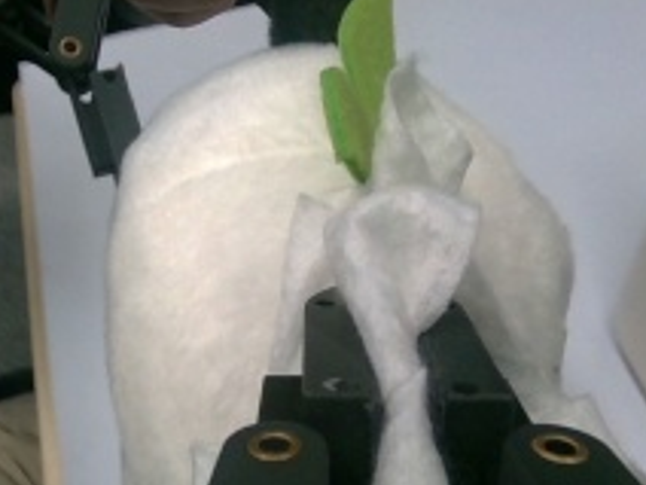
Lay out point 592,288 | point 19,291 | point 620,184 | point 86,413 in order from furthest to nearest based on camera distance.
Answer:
point 19,291 → point 620,184 → point 592,288 → point 86,413

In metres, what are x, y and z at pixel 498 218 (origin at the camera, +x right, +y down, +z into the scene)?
(0.035, -0.005, 0.133)

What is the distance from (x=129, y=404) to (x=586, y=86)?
1.467 ft

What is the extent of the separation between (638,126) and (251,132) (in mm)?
387

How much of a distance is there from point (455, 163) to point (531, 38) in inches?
18.11

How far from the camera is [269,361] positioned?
10.6 centimetres

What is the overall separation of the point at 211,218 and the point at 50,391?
10.01 inches

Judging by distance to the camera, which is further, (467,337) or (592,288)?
(592,288)

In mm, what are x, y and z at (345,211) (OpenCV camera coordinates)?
(3, -4, 98)

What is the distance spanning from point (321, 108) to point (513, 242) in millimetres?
49

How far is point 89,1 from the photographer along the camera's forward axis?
0.537 ft

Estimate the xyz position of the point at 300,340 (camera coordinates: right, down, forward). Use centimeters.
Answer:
(-0.4, 1.5, 10.4)

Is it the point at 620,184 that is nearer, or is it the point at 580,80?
the point at 620,184

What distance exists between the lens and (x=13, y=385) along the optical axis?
0.537 m

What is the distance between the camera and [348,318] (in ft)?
0.311

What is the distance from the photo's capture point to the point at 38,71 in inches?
20.82

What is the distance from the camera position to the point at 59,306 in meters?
0.376

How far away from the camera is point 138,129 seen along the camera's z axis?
0.163 meters

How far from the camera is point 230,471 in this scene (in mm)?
65

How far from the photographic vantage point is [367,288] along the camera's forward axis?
0.304 ft

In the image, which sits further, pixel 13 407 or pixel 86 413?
pixel 13 407

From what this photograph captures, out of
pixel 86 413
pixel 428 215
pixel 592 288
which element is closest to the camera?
pixel 428 215
